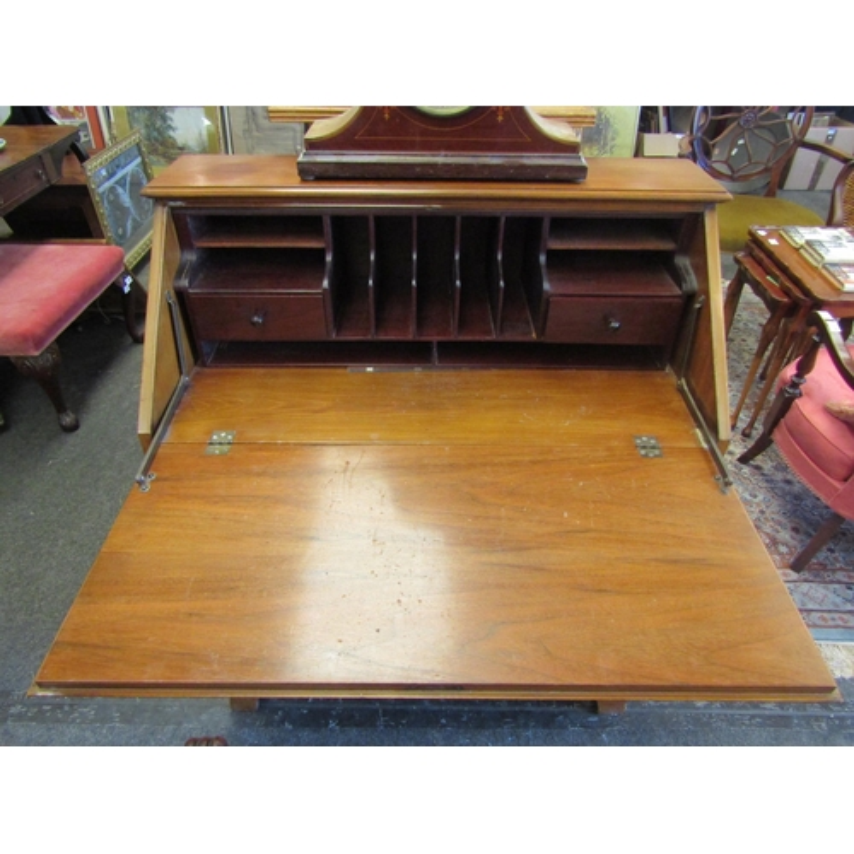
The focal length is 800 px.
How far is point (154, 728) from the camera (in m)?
1.318
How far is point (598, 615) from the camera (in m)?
0.957
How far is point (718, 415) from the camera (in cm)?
116.9
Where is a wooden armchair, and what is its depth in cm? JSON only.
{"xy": [754, 164], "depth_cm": 221.3}
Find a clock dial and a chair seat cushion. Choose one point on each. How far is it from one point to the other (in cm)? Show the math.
Clock dial: pixel (443, 111), depth ≈ 116.5 cm
Chair seat cushion: pixel (759, 216), depth ≈ 214.7 cm
Gap across the image ≈ 87.4 cm
Depth gap = 214.7 − 116.5 = 98.2 cm
Distance = √(gap across the image² + depth gap²) = √(87.4² + 98.2²) = 131.5 cm
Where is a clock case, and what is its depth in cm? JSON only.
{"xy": [441, 144], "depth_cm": 118.9}
